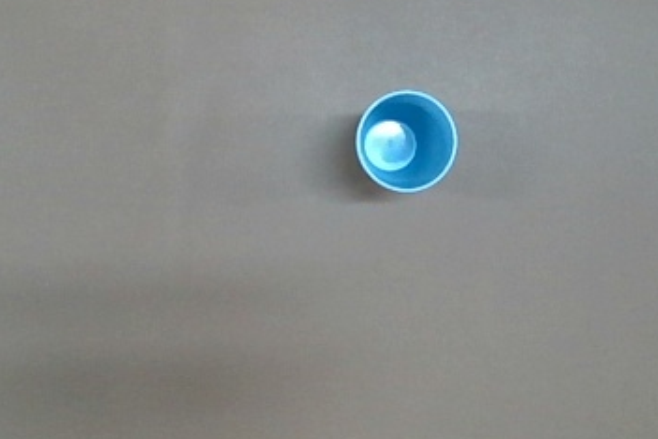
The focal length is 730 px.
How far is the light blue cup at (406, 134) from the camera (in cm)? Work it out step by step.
True span ≈ 8.6 cm
Endpoints: (406, 90), (406, 191)
Span in pixels = 191 - 90 = 101 px
Distance = focal length * true span / span in pixels = 730 * 8.6 / 101 = 62.2 cm
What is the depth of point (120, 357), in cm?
67.9
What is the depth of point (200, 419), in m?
0.68
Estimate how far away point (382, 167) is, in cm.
65.7
